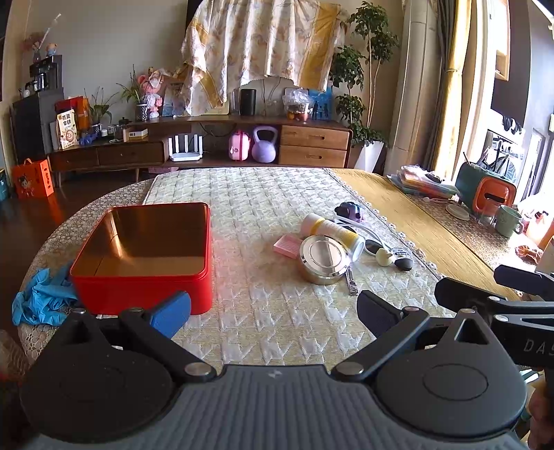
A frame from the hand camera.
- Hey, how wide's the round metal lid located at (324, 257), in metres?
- Roughly 0.073 m.
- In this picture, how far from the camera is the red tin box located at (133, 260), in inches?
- Roughly 14.3 in.
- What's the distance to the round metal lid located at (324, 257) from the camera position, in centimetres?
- Roughly 35.9 cm.
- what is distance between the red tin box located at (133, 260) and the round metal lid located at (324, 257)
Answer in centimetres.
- Roughly 29.0 cm.
